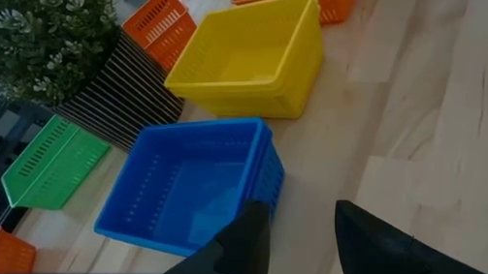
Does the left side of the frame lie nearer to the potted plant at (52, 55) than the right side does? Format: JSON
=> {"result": "yes"}
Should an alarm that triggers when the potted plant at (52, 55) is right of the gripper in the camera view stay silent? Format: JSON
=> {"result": "yes"}
